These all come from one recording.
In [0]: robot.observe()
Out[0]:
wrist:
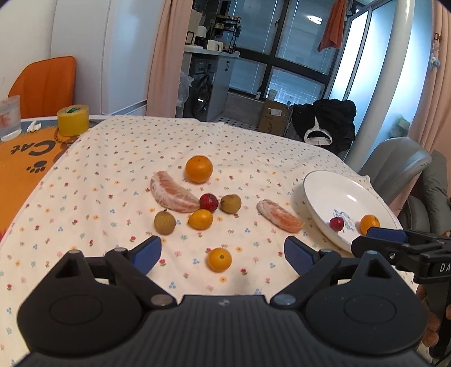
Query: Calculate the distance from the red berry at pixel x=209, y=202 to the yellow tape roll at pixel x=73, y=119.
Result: ~35.6 cm.
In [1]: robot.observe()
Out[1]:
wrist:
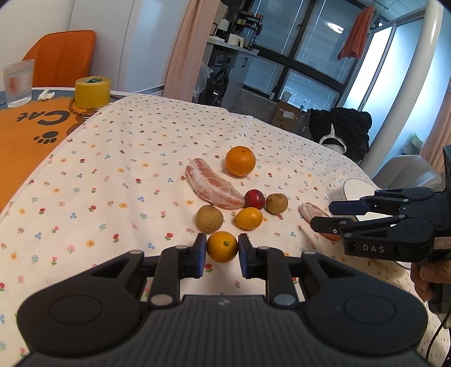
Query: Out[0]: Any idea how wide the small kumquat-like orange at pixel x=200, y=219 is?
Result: ~2.7 cm.
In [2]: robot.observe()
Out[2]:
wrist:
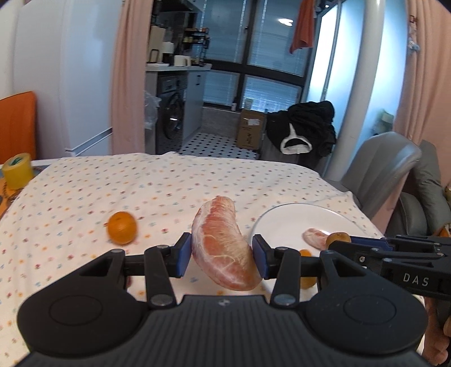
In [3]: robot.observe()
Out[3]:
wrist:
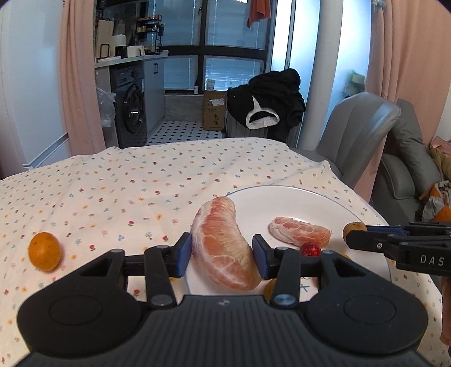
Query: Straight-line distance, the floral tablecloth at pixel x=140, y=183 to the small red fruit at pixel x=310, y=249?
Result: ~24.6 cm.
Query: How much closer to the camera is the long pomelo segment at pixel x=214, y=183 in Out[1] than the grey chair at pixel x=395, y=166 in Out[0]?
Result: 65.8 cm.
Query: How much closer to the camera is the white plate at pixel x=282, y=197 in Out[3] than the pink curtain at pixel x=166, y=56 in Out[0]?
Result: 74.9 cm.
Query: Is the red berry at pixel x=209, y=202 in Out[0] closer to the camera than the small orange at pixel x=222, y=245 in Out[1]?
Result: No.
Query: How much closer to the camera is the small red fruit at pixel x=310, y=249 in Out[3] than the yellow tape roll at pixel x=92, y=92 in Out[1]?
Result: 11.9 cm.
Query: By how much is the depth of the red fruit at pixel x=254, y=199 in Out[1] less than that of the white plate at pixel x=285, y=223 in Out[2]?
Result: 6.2 cm.
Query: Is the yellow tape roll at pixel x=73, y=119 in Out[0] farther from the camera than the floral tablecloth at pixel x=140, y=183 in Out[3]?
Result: Yes.
